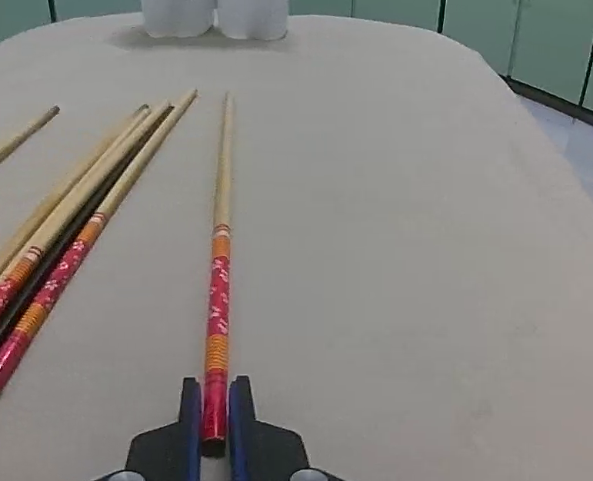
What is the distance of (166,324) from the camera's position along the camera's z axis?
148 mm

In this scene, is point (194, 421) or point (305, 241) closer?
point (194, 421)

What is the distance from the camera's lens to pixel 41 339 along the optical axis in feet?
0.449

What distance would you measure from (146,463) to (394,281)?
0.114 m

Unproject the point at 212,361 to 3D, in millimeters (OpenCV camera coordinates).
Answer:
(-24, 35, 133)

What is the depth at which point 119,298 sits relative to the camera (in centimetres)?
15.5

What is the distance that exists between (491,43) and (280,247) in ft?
7.156

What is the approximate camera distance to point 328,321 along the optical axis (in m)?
0.155

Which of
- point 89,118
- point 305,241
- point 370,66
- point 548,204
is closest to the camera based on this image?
point 305,241

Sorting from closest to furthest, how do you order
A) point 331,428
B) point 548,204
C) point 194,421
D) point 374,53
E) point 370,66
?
point 194,421, point 331,428, point 548,204, point 370,66, point 374,53

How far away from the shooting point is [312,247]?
18.4 centimetres

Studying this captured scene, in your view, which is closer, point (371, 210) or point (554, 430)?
point (554, 430)

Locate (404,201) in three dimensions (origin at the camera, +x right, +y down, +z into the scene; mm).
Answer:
(51, -18, 215)

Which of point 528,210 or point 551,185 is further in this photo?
point 551,185

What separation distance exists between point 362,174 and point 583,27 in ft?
6.801

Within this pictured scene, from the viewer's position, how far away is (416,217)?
206 mm

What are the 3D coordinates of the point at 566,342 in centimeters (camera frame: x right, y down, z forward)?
(10.3, 3.5, 15.4)

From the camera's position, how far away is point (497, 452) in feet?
0.391

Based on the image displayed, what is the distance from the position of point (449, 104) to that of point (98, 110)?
244 millimetres

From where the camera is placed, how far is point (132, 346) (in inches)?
5.49

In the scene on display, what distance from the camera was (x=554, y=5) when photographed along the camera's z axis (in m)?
1.651

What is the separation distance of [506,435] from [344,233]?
101 mm

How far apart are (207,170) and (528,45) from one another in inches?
83.77
